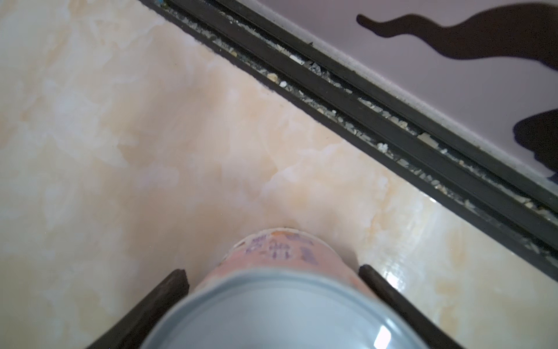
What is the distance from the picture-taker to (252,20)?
17.1 centimetres

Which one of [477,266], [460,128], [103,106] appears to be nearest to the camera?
[477,266]

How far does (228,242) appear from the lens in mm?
103

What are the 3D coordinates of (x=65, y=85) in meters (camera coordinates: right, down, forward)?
(-0.128, -0.046, 0.122)

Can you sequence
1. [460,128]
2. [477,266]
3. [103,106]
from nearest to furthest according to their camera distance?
[477,266] → [103,106] → [460,128]

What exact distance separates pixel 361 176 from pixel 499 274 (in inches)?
3.03

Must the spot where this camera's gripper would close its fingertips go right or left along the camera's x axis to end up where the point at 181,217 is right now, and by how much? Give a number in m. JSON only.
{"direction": "left", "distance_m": 0.048}

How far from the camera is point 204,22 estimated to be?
14.4 centimetres

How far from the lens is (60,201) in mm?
111

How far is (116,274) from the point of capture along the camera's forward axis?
10.4 centimetres

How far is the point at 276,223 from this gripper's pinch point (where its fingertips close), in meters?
0.02

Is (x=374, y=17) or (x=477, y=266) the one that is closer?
(x=477, y=266)

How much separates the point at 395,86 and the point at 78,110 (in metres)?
0.22

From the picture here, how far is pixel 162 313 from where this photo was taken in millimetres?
74

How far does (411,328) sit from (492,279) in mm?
72

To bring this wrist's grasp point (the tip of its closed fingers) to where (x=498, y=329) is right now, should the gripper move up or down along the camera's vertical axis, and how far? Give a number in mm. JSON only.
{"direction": "down", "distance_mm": 21}

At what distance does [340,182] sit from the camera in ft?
0.34

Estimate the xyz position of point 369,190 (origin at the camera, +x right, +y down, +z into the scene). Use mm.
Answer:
(52, 12, 104)

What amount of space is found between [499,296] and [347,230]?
2.97 inches

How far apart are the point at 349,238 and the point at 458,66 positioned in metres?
0.12

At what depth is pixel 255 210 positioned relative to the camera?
10.5 cm

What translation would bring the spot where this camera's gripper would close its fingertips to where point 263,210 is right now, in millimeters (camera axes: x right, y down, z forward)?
(-3, -28, 11)

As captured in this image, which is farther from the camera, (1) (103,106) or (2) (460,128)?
(2) (460,128)

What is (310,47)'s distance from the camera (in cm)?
16.8

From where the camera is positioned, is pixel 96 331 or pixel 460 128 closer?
pixel 96 331

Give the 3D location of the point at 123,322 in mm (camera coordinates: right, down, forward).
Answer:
(-47, 47, 63)

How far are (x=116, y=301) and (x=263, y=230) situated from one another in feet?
0.27
